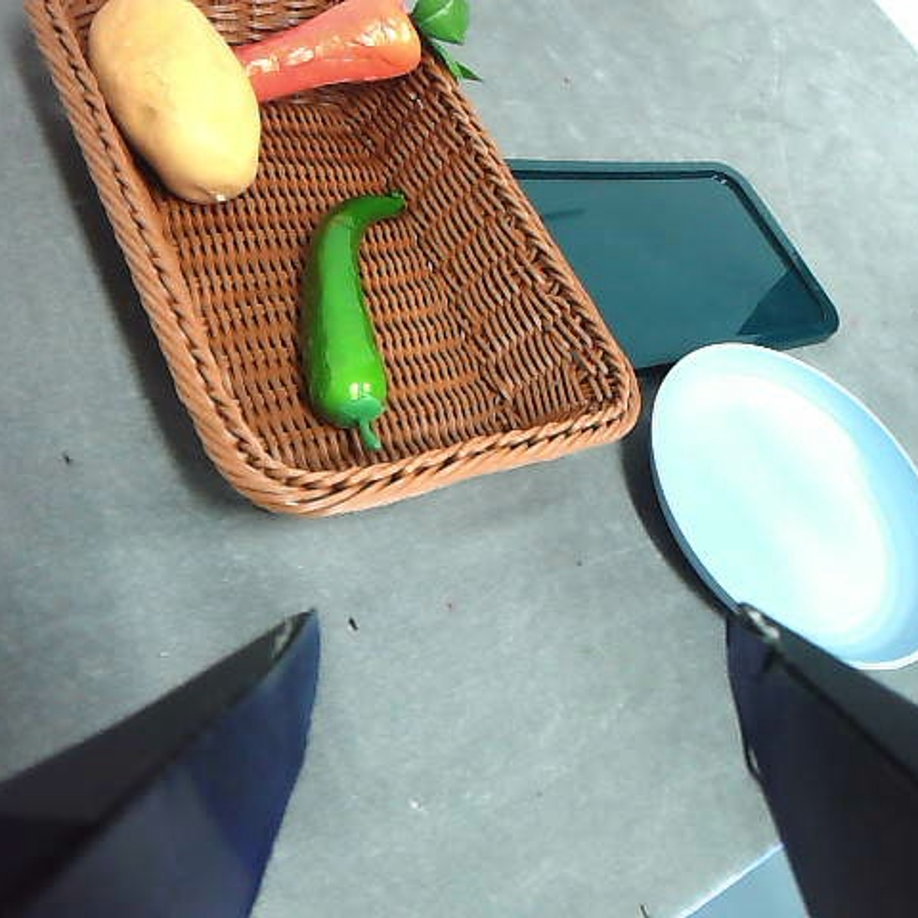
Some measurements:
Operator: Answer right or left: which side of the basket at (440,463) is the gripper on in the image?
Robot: right
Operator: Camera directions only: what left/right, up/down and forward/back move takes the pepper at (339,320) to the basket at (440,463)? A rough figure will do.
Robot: right 46mm, down 60mm, back 44mm
